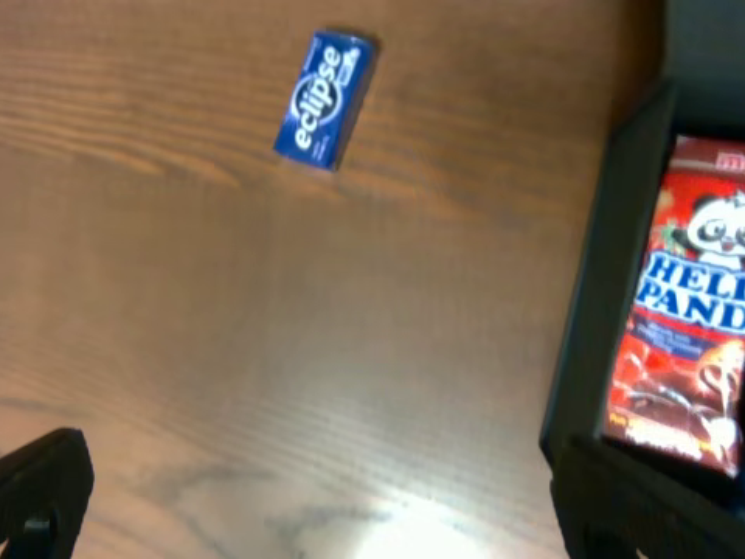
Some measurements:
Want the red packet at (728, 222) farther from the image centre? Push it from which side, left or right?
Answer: Left
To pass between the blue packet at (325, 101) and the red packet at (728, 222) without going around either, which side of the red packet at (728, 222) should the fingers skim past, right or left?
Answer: Left
